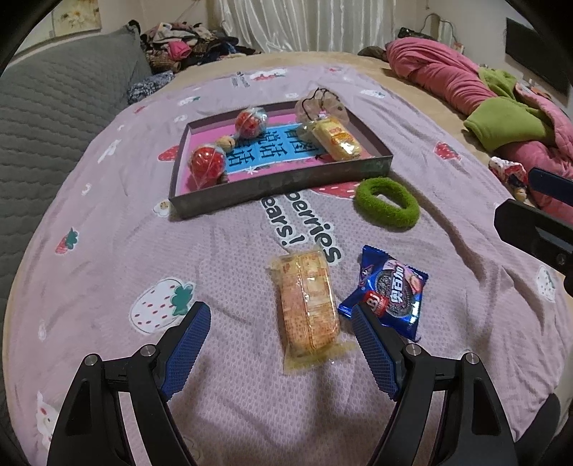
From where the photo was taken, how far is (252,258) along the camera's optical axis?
215 millimetres

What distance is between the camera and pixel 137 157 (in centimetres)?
35.6

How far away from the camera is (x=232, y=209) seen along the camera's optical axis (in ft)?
0.869

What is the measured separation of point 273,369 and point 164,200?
0.259m

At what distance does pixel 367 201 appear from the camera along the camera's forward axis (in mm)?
224

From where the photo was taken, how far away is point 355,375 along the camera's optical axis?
14.0 cm

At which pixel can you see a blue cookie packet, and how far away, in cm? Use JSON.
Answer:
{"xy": [390, 291], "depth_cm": 15.5}

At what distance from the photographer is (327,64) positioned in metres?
0.705

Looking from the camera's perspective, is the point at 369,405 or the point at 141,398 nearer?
the point at 141,398

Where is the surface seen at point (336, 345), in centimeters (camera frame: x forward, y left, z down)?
(15.6, -4.1, 7.8)

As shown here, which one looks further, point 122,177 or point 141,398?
point 122,177

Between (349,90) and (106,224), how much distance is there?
625 mm

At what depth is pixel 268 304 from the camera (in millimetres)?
185

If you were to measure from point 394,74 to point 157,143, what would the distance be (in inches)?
40.55

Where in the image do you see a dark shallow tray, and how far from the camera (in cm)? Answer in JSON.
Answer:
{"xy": [283, 186], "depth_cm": 26.6}

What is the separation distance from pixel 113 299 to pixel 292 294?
0.659 feet

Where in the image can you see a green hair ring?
[387, 202]

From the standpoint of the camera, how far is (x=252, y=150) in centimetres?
32.6

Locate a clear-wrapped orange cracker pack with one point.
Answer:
(307, 304)

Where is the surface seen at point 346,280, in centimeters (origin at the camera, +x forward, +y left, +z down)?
(19.0, -5.6, 3.1)

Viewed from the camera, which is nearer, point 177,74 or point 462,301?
point 462,301
